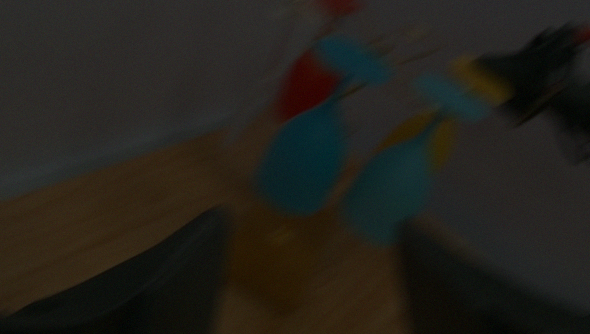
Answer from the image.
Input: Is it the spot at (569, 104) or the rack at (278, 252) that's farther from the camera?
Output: The more distant is the rack at (278, 252).
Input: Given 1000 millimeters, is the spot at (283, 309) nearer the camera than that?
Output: Yes
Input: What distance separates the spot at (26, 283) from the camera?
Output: Approximately 530 millimeters.
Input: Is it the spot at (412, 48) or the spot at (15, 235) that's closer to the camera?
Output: The spot at (15, 235) is closer to the camera.
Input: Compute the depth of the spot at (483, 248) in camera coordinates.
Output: Roughly 894 millimeters.
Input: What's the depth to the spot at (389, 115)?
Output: Approximately 931 millimeters.
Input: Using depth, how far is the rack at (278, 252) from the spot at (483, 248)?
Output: Looks like 454 millimeters.
